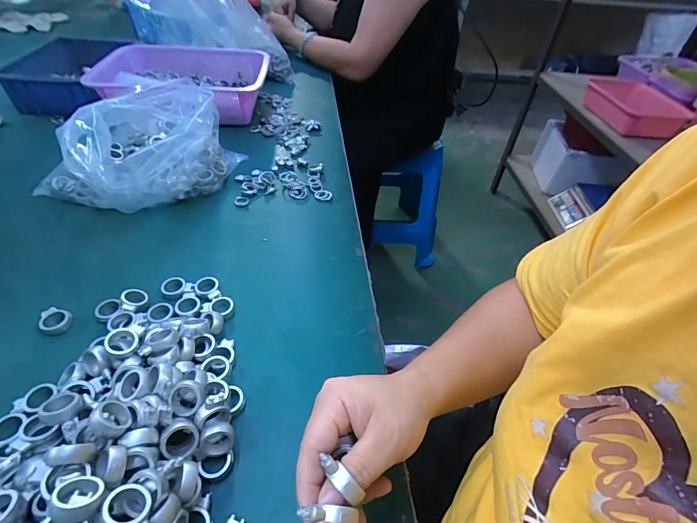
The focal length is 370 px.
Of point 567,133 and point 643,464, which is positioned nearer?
point 643,464

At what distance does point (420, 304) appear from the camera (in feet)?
4.395

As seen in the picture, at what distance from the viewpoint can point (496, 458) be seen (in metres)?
0.246

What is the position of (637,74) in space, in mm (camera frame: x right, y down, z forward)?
(951, -616, 1216)

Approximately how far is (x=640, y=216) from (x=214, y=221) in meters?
0.467

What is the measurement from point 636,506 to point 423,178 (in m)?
1.125

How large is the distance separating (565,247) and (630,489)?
17.7cm

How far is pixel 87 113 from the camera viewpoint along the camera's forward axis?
0.438 meters

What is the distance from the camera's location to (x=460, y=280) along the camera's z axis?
1.441 metres

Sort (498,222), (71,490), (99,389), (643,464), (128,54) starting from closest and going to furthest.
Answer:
1. (643,464)
2. (71,490)
3. (99,389)
4. (128,54)
5. (498,222)

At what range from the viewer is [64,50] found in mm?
794

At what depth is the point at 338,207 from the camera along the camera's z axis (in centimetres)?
55.1

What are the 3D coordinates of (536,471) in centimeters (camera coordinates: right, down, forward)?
(10.8, 12.1, 21.2)

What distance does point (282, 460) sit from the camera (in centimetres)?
30.2

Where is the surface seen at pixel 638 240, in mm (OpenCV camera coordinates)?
(161, -11, 204)

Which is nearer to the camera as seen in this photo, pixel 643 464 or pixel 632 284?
pixel 643 464

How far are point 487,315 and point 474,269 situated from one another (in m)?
1.205

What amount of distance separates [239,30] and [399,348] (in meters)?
0.769

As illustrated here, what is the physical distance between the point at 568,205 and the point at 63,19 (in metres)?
1.709

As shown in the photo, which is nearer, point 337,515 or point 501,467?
point 337,515

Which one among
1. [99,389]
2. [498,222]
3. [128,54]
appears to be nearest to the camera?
[99,389]

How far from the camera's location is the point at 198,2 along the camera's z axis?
0.785 meters

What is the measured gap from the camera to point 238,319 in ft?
1.306
